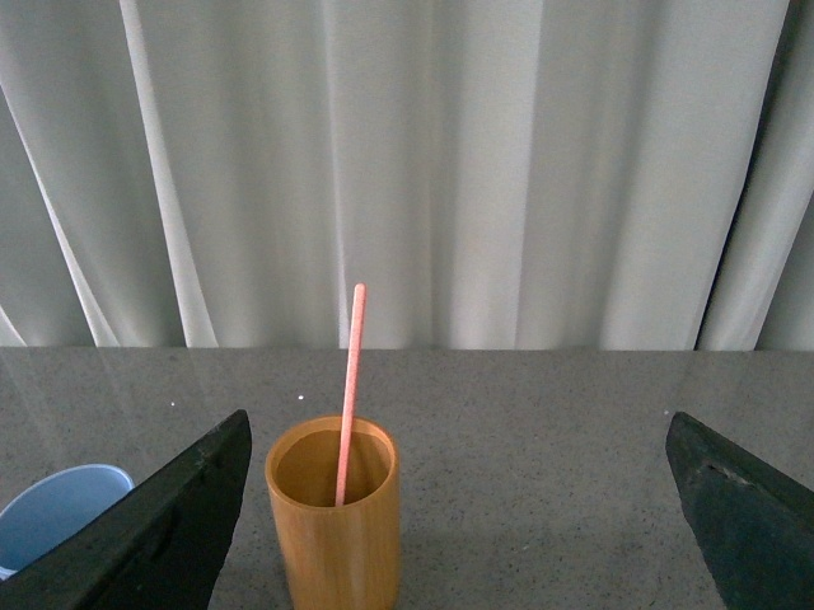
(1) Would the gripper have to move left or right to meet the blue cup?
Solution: Hmm, left.
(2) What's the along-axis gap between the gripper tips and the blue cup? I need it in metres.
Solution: Approximately 0.147 m.
